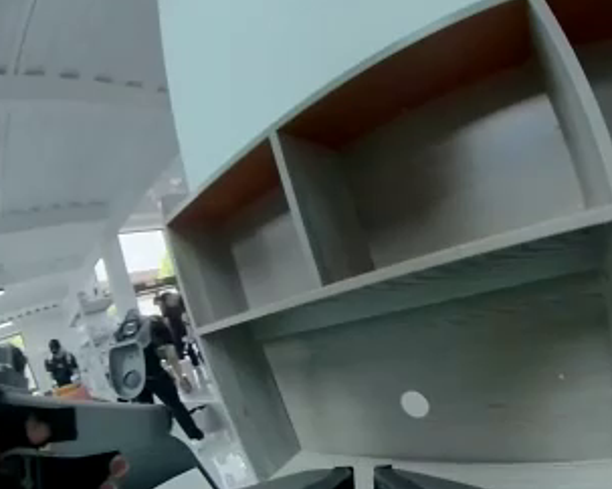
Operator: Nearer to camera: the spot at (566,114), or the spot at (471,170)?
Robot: spot at (566,114)
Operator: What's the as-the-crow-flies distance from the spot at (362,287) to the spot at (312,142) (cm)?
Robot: 22.3
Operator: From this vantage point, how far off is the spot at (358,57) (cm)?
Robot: 43.7
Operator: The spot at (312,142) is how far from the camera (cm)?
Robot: 43.0
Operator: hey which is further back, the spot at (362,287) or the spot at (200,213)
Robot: spot at (200,213)
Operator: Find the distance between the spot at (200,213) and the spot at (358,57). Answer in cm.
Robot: 37.0
